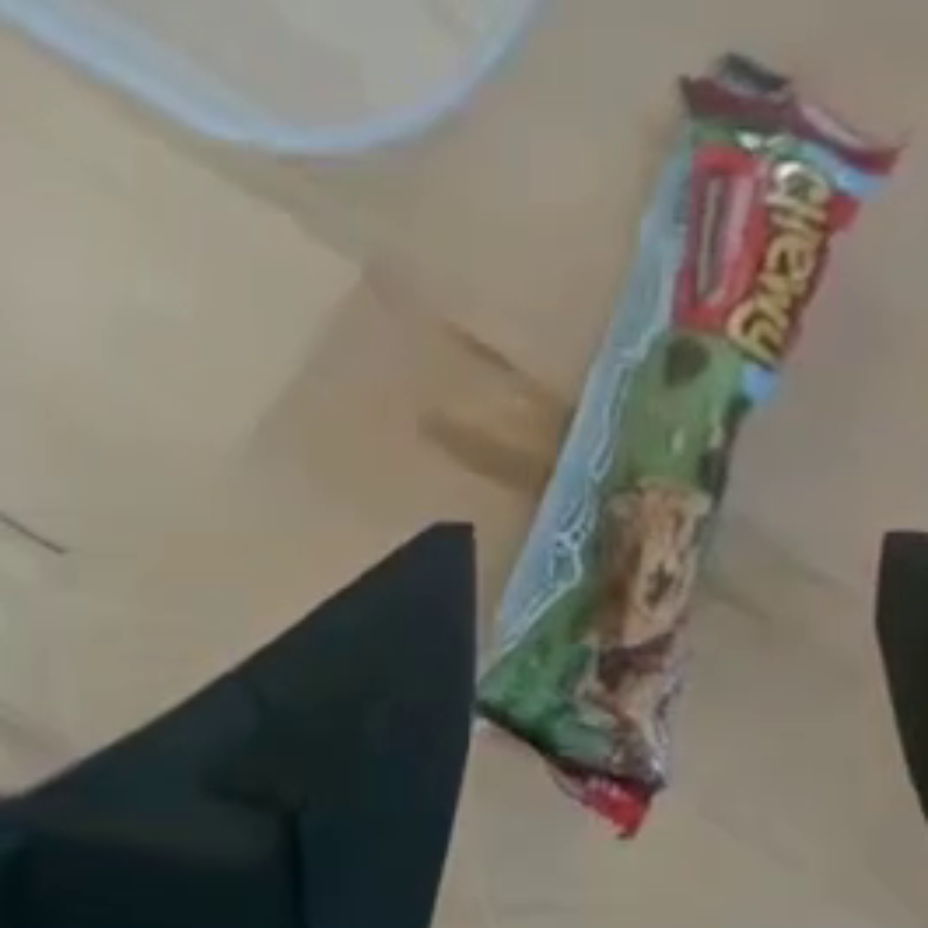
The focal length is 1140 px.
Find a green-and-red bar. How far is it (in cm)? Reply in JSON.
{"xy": [688, 464], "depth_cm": 16.9}
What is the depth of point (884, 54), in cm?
19.4
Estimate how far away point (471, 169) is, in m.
0.185
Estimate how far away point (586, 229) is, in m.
0.189
